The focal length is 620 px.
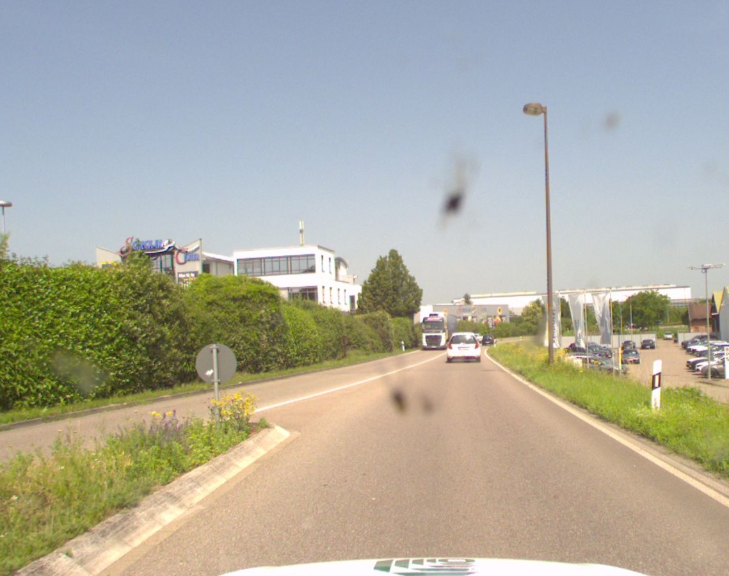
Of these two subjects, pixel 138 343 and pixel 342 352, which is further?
pixel 342 352

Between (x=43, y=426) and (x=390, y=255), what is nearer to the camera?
(x=43, y=426)

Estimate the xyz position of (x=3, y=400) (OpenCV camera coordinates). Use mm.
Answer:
(-7546, 2370, 13734)

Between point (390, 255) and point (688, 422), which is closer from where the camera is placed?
point (688, 422)

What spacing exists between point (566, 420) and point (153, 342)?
40.6 ft

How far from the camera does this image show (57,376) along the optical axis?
49.0 feet

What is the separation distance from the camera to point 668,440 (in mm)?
7459

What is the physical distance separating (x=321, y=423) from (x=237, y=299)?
48.1ft

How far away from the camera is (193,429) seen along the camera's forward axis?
8274mm

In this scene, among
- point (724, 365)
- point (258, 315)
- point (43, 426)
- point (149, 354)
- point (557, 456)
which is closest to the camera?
point (557, 456)

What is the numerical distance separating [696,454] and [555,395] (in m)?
7.07

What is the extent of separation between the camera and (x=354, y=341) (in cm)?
4304

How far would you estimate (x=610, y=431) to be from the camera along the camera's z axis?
8740mm

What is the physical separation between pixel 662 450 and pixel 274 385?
598 inches

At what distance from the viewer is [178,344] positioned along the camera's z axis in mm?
19592

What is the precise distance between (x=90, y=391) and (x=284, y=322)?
11.9 m

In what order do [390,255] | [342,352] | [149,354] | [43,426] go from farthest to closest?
[390,255] > [342,352] > [149,354] > [43,426]

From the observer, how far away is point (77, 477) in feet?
17.9

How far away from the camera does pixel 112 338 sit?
16748 mm

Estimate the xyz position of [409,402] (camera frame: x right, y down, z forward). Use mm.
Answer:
(1034, 2444, 13253)

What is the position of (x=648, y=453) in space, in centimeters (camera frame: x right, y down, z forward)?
(345, 197, 713)

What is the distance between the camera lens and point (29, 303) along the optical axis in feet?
48.6

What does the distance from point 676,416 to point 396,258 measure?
61.0 metres
